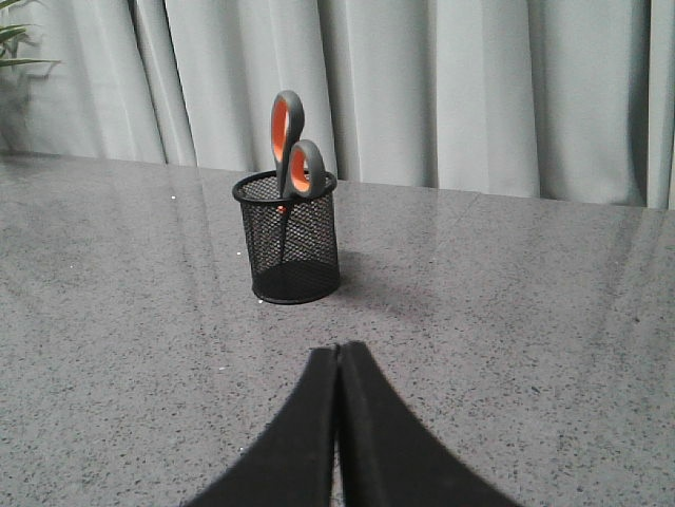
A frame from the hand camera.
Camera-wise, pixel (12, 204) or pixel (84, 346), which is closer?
Pixel (84, 346).
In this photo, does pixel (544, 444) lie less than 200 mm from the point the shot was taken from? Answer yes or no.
No.
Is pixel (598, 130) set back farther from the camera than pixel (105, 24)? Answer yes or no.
No.
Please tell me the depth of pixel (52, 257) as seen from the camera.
572 mm.
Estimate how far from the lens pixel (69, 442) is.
314 mm.
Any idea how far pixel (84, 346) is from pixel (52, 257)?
213 mm.
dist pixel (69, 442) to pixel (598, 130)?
603 mm.
